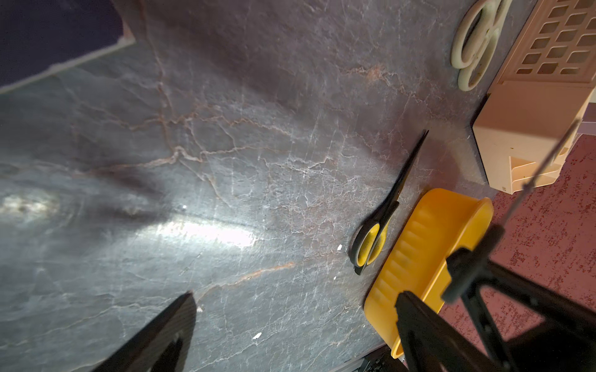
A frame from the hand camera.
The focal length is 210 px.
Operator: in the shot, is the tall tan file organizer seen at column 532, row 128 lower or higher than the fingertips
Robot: higher
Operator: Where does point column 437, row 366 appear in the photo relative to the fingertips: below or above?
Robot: below
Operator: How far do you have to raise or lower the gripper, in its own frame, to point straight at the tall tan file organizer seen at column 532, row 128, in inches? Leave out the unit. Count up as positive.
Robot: 1.1
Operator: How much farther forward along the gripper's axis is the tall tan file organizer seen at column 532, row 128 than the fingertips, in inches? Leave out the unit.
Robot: 8.0
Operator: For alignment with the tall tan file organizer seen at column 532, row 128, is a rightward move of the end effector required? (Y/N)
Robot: Y
